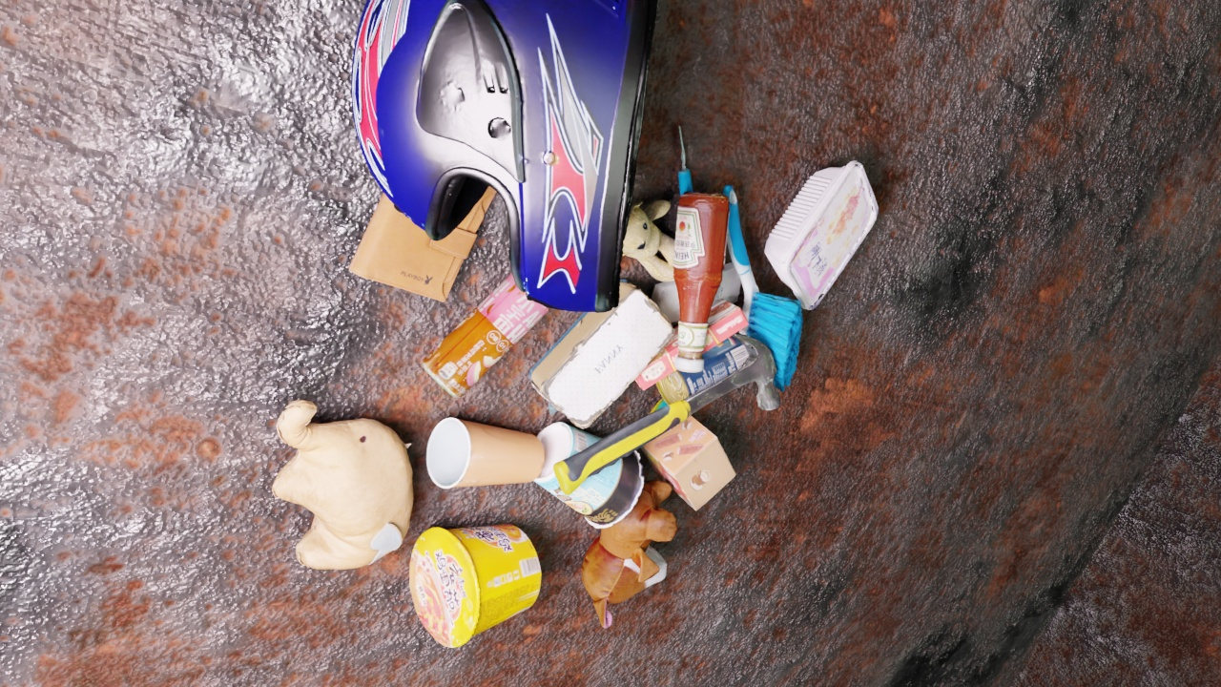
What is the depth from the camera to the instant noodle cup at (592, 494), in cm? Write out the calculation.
Edge pixels: (537, 436), (644, 479)
Real size across the line of sight ≈ 14.4 cm
Size in pixels = √((644 − 537)² + (479 − 436)²) = 115 px
Focal length ≈ 880 px
Depth = focal length × real size / size in pixels = 880 × 14.4 / 115 = 110.2 cm
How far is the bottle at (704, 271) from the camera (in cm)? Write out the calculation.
Edge pixels: (703, 192), (693, 372)
Real size across the line of sight ≈ 20.8 cm
Size in pixels = √((703 − 693)² + (372 − 192)²) = 180 px
Depth = focal length × real size / size in pixels = 880 × 20.8 / 180 = 101.7 cm
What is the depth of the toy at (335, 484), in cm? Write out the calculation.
Edge pixels: (314, 403), (314, 569)
Real size across the line of sight ≈ 17.1 cm
Size in pixels = 569 − 403 = 166 px
Depth = focal length × real size / size in pixels = 880 × 17.1 / 166 = 90.7 cm
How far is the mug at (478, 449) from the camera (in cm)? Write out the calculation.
Edge pixels: (426, 445), (541, 470)
Real size across the line of sight ≈ 13.5 cm
Size in pixels = √((541 − 426)² + (470 − 445)²) = 118 px
Depth = focal length × real size / size in pixels = 880 × 13.5 / 118 = 100.7 cm
